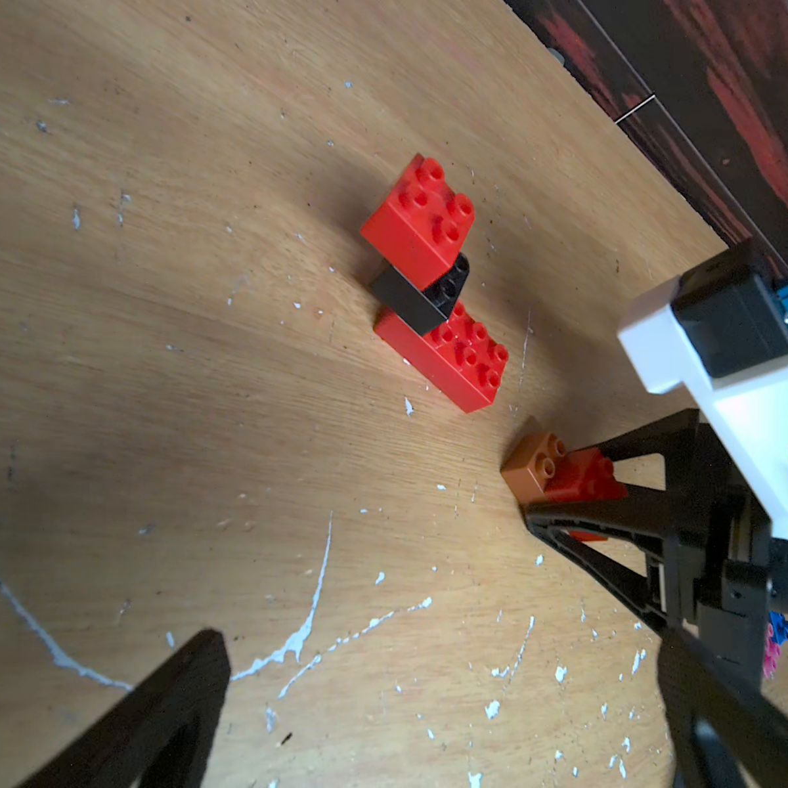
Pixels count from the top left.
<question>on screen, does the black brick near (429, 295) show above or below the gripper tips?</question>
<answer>above</answer>
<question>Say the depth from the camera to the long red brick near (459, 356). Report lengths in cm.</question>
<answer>20.6 cm</answer>
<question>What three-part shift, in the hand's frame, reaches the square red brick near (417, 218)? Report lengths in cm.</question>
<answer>left: 0.5 cm; up: 7.1 cm; forward: 10.5 cm</answer>
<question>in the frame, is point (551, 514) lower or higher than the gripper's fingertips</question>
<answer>higher</answer>
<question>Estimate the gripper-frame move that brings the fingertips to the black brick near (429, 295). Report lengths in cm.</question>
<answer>left: 0.1 cm; up: 4.2 cm; forward: 11.7 cm</answer>
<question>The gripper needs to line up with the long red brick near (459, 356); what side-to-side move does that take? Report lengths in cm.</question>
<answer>right: 1.3 cm</answer>
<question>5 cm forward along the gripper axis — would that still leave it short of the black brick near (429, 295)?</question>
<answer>yes</answer>
